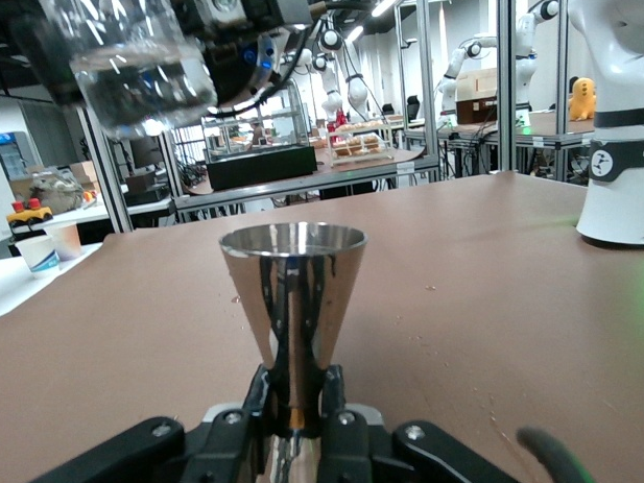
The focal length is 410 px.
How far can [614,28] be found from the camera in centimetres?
52.0

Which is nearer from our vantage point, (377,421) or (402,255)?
(377,421)

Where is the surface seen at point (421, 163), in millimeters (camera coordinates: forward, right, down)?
(1835, 449, -354)

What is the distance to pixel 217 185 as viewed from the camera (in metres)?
1.748

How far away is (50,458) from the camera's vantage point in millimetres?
334

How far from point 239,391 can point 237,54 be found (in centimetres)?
29.2

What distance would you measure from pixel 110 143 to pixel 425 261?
3.114ft

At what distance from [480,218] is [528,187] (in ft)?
0.929

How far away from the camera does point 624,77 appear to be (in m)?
0.507

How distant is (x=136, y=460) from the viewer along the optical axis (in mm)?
98

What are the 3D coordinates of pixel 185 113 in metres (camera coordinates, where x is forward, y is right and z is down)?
(0.209, -0.070, -0.066)

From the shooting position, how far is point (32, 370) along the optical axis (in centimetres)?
48.0

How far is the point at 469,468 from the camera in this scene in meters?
0.094

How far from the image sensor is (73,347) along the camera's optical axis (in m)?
0.525

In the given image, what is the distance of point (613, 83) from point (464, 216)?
1.181ft

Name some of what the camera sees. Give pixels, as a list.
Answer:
- beaker [135,73]

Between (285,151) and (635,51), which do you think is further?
(285,151)

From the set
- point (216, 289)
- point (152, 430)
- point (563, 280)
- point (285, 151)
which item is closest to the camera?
point (152, 430)
